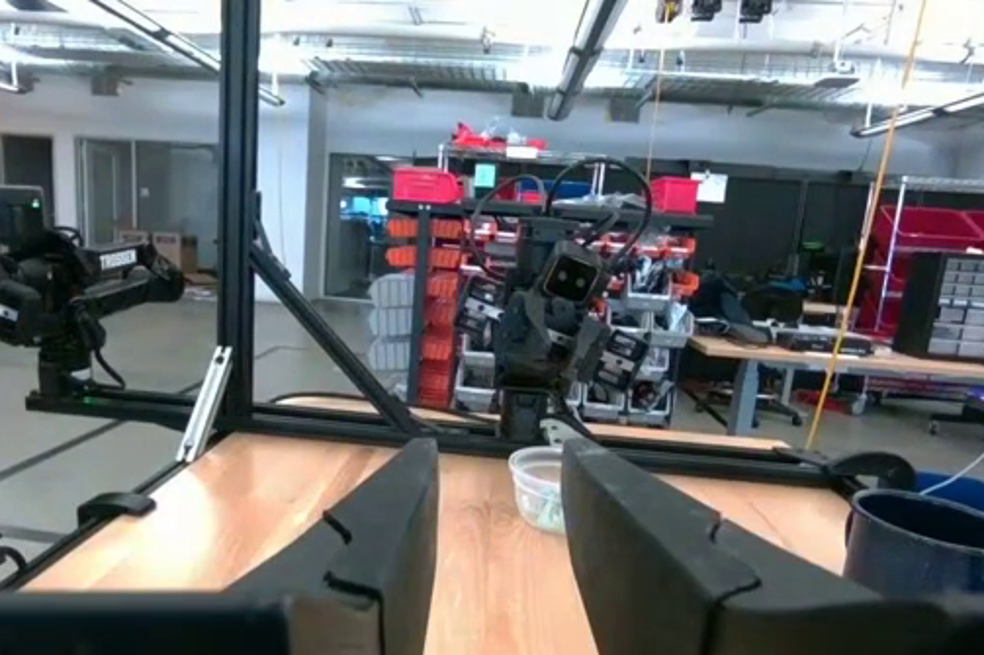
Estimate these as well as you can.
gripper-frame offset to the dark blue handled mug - 0.311 metres right, 0.204 metres down and 0.242 metres forward
